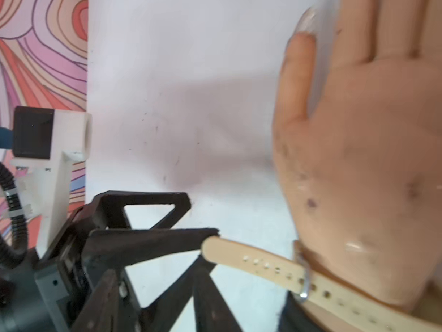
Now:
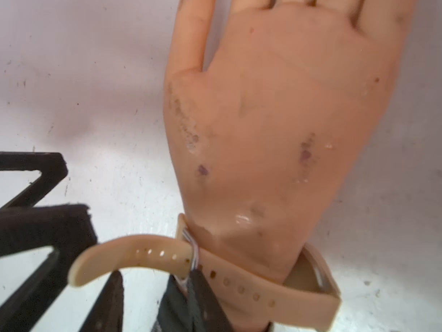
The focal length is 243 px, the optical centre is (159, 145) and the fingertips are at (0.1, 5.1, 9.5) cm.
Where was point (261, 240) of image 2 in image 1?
[374, 267]
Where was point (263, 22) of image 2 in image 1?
[362, 77]
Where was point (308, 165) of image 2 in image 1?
[418, 203]
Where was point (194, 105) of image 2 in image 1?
[300, 149]
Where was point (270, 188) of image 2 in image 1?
[379, 220]
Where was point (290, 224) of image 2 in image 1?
[404, 254]
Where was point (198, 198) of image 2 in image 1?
[309, 227]
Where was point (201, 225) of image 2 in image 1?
[313, 251]
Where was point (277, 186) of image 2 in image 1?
[386, 219]
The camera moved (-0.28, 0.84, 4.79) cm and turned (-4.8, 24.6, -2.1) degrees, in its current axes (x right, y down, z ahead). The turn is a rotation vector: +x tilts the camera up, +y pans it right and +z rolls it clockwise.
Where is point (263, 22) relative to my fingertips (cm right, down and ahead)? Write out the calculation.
Same point in image 1: (362, 77)
Lens distortion: small
Corrected for the turn = (362, 77) rotated by (4.8, -24.6, 2.1) degrees = (230, 76)
Disparity in y = 76 − 22 = 54 px
Pixels from centre = 76 − 145 = -69 px
Depth = (focal length × move down − pixels from centre × move ahead) / disparity = (243 × 0.84 − (-69) × 4.79) / 54 = (204.12 − (-330.51)) / 54 = 534.63 / 54 = 9.9 cm
Right of the camera ≈ 4.2 cm
Down from the camera ≈ -4.6 cm
From the fingertips = (right, down, depth) − fingertips = (4.2, -4.6, 9.9) − (0.1, 5.1, 9.5) = (4.1, -9.7, 0.4) cm
Is that point where the fingertips would close? no
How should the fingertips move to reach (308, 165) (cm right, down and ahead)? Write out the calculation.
Same point in image 1: (418, 203)
Lens distortion: small
Corrected for the turn = (418, 203) rotated by (4.8, -24.6, 2.1) degrees = (255, 175)
Disparity in x = 255 − 308 = -53 px
Pixels from centre = 255 − 159 = 96 px
Depth = (focal length × move right − pixels from centre × move ahead) / disparity = (243 × (-0.28) − 96 × 4.79) / (-53) = (-68.04 − 459.84) / (-53) = -527.88 / (-53) = 10.0 cm
Right of the camera = (x − centre x) × depth / focal length = (308 − 159) × 10.0 / 243 = 6.1 cm
Down from the camera = (y − centre y) × depth / focal length = (165 − 145) × 10.0 / 243 = 0.8 cm
From the fingertips = (right, down, depth) − fingertips = (6.1, 0.8, 10.0) − (0.1, 5.1, 9.5) = (6.0, -4.3, 0.5) cm
Is that point where the fingertips would close? no
